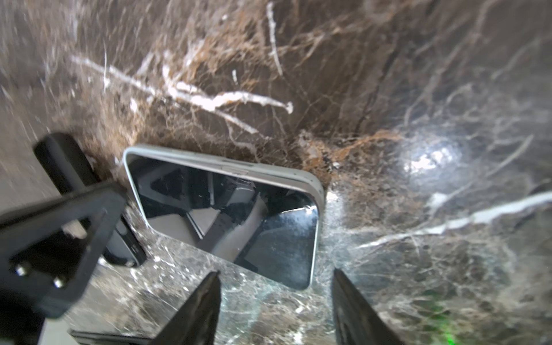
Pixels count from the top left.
In the approach direction, what's the distance between the fingertips and the phone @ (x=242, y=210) (millimetres)? Answer in JSON. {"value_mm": 33}
Before grasping the phone, does the gripper need to go left? Answer in JSON. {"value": true}
